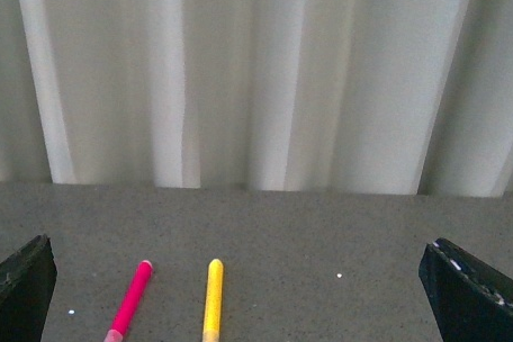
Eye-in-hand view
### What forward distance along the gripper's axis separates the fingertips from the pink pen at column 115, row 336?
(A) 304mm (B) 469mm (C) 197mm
C

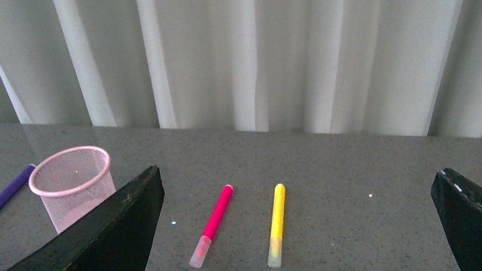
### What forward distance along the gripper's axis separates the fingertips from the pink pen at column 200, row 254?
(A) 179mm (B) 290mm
A

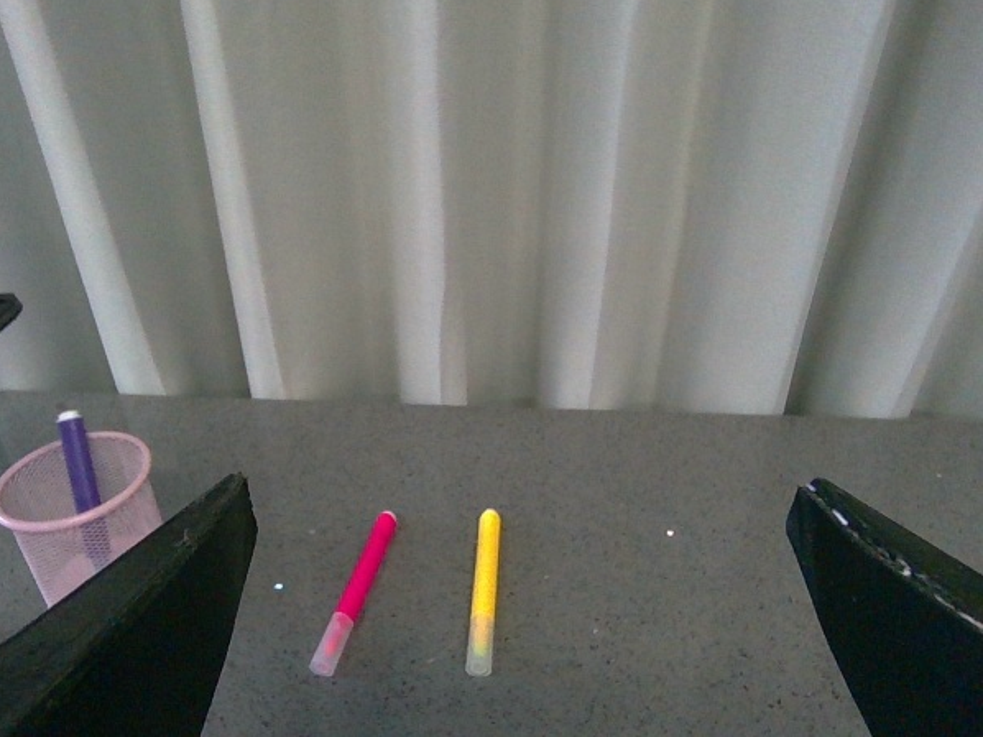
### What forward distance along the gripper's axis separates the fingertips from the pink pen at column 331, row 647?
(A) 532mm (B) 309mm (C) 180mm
C

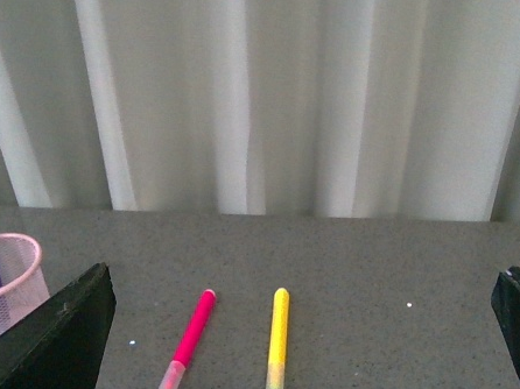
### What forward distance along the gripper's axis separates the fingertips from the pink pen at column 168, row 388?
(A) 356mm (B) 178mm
B

